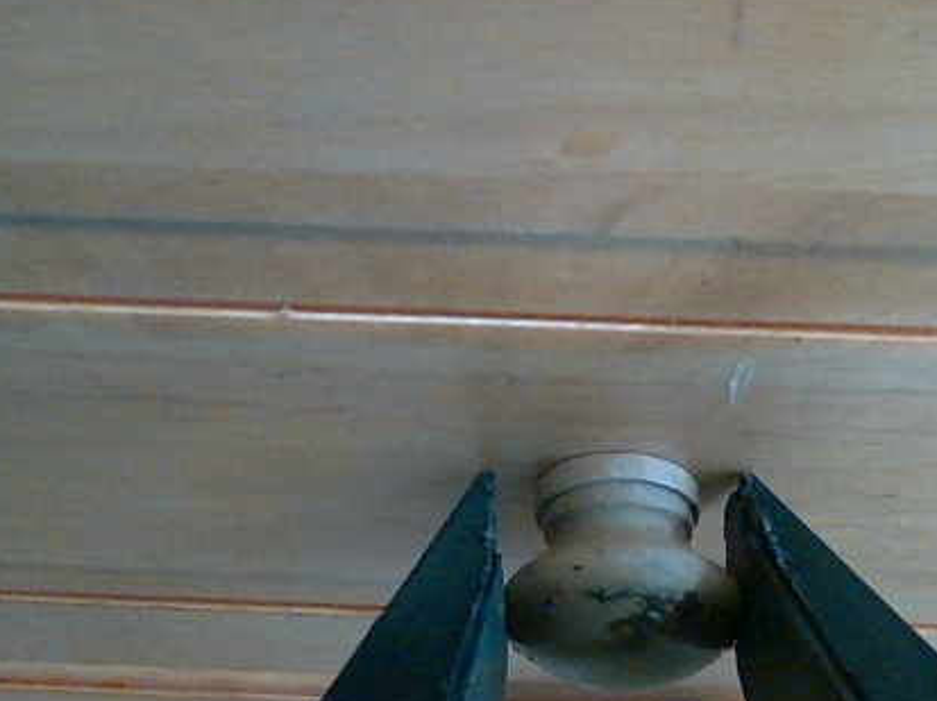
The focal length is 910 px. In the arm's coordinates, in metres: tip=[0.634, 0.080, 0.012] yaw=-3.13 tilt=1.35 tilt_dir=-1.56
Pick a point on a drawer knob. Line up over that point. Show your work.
Drawer knob: pixel (622, 575)
Going straight down, the gripper lands at: (592, 489)
Error right in the picture ≈ 0.002 m
Error up in the picture ≈ -0.014 m
Picture right, in the arm's axes = (cos(yaw), sin(yaw)) = (cos(-3.13), sin(-3.13)) = (-1.000, -0.012)
Picture up, in the arm's axes = (-sin(yaw), cos(yaw)) = (0.012, -1.000)
Move = error right * picture right + error up * picture up = 0.002 * (-1.000, -0.012) + (-0.014) * (0.012, -1.000) = (-0.002, 0.014) m
Goal = tip + move = (0.634, 0.080) + (-0.002, 0.014) = (0.632, 0.094) m
Distance to move = sqrt((-0.002)^2 + 0.014^2) = 0.014 m
Lined up before moving (within 0.02 m)? 0.014 < 0.02, so yes
